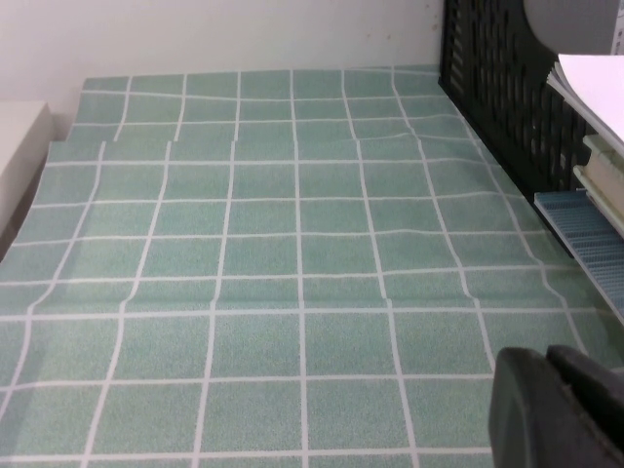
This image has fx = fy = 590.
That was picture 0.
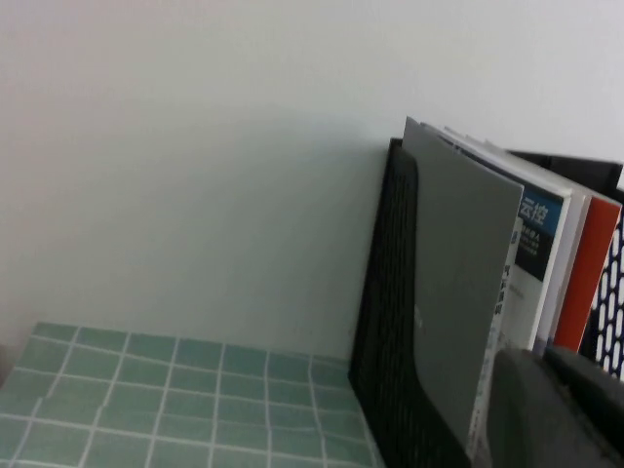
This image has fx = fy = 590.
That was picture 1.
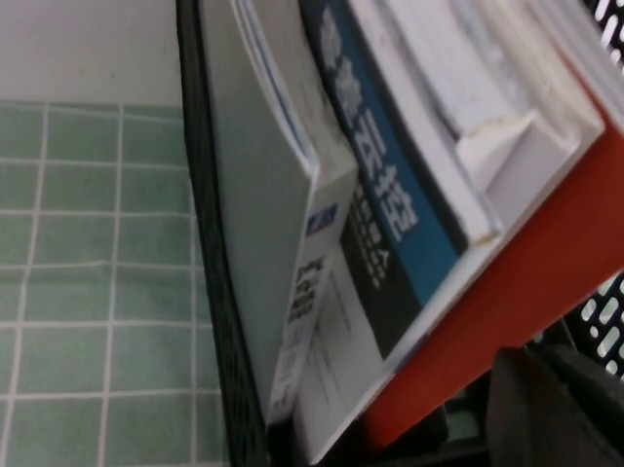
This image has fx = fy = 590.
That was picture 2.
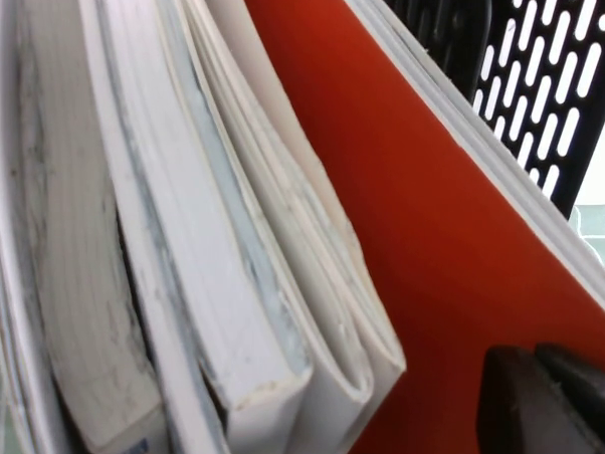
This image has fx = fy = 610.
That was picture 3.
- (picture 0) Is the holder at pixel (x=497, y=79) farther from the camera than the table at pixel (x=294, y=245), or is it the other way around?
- the holder
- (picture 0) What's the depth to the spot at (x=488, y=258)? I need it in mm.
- about 370 millimetres
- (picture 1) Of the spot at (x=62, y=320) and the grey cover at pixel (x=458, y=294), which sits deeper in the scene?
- the spot at (x=62, y=320)
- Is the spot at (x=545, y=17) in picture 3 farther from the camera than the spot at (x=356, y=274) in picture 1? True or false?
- false
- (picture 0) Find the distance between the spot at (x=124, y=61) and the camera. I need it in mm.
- about 557 millimetres
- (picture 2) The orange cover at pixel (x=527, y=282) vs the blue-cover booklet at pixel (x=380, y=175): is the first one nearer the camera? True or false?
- false
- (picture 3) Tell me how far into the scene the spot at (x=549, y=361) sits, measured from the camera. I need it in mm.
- about 105 millimetres
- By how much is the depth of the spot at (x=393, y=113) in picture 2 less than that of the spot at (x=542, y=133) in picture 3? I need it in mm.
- 250 millimetres
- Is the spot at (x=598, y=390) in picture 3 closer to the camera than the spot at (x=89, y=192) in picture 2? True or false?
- true
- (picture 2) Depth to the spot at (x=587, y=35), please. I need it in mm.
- about 108 millimetres
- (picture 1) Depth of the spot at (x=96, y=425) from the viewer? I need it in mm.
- about 497 millimetres
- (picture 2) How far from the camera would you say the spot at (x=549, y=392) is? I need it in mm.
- about 93 millimetres
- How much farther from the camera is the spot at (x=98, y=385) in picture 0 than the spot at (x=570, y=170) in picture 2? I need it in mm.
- 189 millimetres
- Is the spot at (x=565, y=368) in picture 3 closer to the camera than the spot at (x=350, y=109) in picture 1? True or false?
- true
